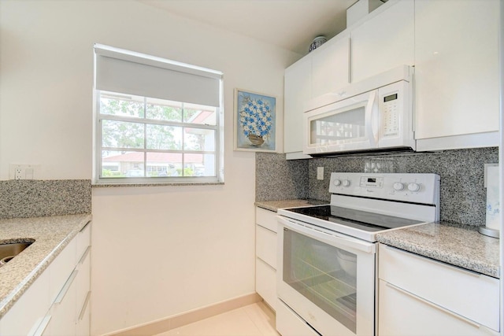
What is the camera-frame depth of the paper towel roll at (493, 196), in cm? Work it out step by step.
Edges: (492, 163), (492, 229)
Real span across the line of sight ≈ 31.1 cm
Span in pixels = 229 - 163 = 66 px
Focal length ≈ 220 px
Distance = focal length * real span / span in pixels = 220 * 31.1 / 66 = 103.7 cm
